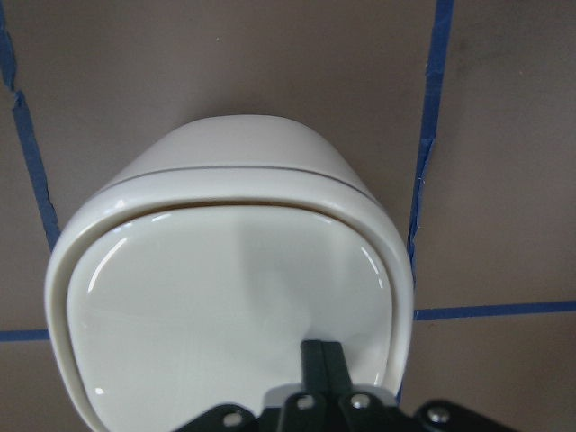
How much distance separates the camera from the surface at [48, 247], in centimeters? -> Roughly 27.7 centimeters from the viewpoint.
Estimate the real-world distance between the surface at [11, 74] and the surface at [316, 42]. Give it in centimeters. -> Straight line: 17.1 centimeters.
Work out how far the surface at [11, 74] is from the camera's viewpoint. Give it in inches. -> Around 9.1 inches.
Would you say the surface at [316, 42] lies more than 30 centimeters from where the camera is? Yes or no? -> no
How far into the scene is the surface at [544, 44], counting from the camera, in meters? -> I'd estimate 0.241 meters.
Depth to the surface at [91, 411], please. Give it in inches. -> Estimated at 6.3 inches.
